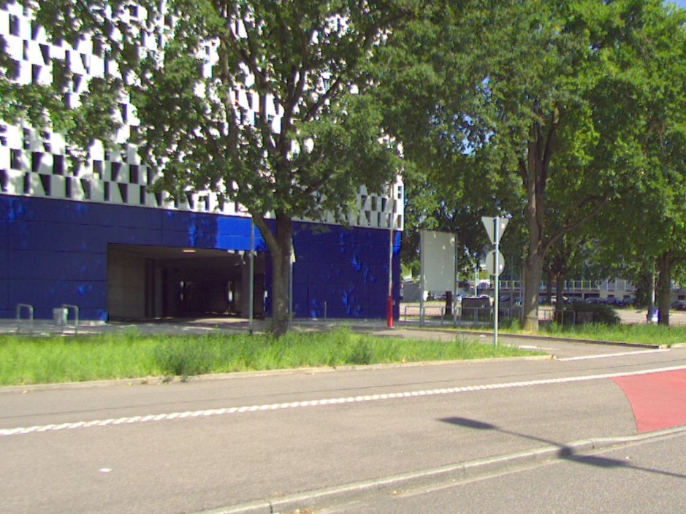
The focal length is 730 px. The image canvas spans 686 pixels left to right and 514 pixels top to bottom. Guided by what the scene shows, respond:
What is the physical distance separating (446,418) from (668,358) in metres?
10.5

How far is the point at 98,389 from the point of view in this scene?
1030 cm

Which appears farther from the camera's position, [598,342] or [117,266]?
[117,266]

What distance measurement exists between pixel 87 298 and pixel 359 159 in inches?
658

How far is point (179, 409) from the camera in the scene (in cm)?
892

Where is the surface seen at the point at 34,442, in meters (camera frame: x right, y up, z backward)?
(-2.85, -1.68, -7.01)

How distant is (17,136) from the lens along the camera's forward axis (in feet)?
90.3

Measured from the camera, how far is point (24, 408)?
28.9 ft

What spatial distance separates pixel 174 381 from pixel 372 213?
27.5 meters

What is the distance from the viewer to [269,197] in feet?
58.0

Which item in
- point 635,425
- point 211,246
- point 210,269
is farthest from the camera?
point 210,269

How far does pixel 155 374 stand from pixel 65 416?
2921 millimetres

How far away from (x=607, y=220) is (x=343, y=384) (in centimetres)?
2993

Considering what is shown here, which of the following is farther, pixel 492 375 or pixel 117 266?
pixel 117 266

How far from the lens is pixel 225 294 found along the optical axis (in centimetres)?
5231

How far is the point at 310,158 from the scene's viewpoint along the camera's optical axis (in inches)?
709

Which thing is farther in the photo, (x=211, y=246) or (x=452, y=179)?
(x=211, y=246)

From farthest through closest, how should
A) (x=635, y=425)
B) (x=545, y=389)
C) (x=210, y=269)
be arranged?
(x=210, y=269)
(x=545, y=389)
(x=635, y=425)

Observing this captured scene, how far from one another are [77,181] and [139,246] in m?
6.62

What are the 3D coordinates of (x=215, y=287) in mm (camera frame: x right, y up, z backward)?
(-9078, -2157, -53904)

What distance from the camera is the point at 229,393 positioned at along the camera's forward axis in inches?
402

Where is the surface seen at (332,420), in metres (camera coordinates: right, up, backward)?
(-0.11, -1.80, -8.23)

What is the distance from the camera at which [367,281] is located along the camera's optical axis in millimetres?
37882
